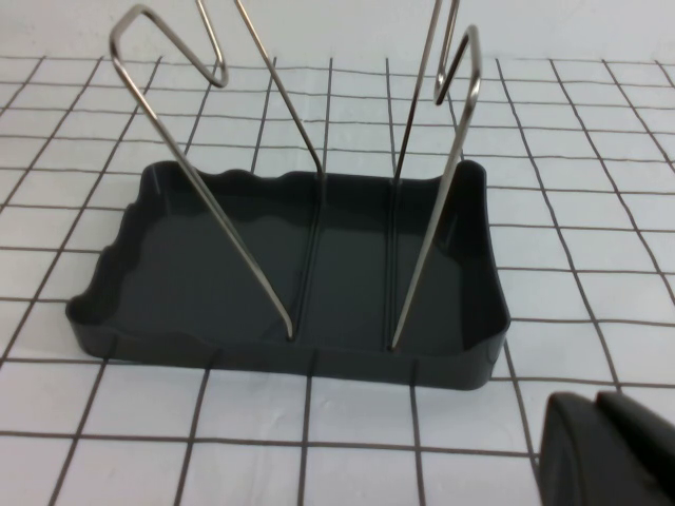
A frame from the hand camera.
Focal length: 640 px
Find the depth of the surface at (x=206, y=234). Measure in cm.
About 38.1 cm.
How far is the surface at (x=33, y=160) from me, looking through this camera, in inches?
The depth is 16.8 in.
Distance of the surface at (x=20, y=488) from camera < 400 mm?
yep
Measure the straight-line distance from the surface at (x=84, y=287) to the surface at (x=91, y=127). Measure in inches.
Looks like 6.6 in.
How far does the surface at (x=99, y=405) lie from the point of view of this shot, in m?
0.293 m or so.
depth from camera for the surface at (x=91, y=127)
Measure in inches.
18.2 in or so.
